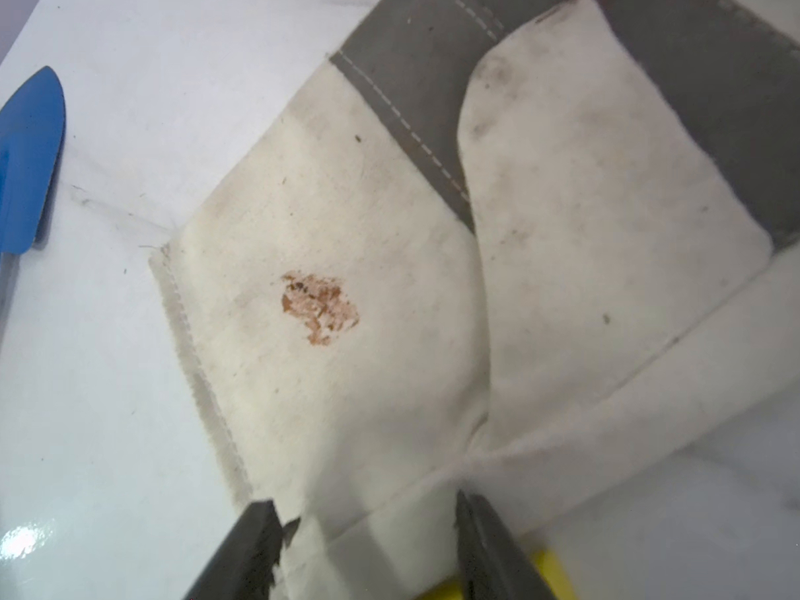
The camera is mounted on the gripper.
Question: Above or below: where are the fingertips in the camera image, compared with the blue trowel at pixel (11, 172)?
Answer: below

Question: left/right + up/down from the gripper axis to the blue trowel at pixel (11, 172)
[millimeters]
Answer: 174 to the left, 33 up

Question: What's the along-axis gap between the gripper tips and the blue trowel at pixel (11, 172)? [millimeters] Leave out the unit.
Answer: 151

